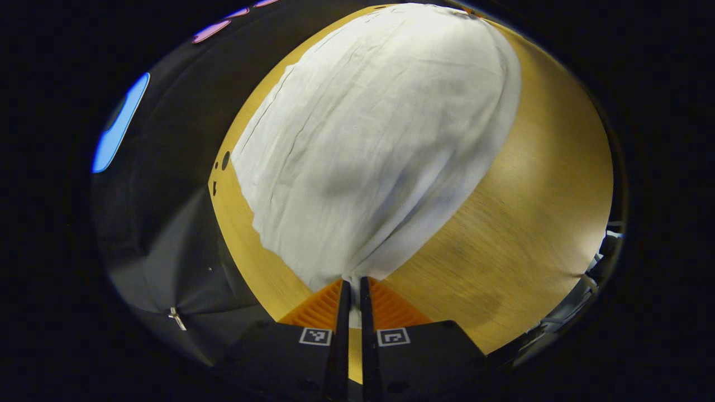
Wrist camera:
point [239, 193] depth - 0.303 metres.
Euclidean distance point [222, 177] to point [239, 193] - 0.148 metres.
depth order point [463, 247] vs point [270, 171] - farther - Point [270, 171].
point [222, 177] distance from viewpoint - 0.368 metres.
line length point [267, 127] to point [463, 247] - 0.336 metres.
